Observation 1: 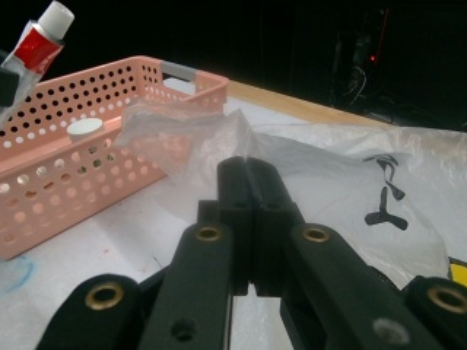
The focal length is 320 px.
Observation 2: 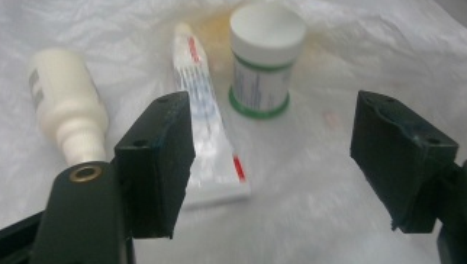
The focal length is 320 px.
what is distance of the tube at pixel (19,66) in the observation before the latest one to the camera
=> approx. 18.8 centimeters
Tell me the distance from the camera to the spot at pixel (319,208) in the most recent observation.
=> approx. 15.5 centimeters
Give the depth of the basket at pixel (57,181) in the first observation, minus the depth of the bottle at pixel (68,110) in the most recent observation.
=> 10.7 centimeters
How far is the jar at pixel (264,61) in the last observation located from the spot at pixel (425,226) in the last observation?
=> approx. 10.6 centimeters
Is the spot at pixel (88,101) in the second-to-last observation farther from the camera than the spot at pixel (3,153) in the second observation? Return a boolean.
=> true
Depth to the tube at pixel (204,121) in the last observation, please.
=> approx. 17.6 centimeters
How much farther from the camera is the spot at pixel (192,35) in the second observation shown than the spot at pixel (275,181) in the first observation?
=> 11.9 centimeters
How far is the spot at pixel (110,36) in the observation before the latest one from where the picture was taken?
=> approx. 98.9 centimeters
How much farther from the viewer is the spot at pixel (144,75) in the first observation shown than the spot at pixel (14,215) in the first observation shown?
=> approx. 23.5 centimeters
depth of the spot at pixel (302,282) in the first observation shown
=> approx. 6.4 centimeters
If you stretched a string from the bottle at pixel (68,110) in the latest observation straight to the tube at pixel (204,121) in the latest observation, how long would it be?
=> approx. 6.6 centimeters
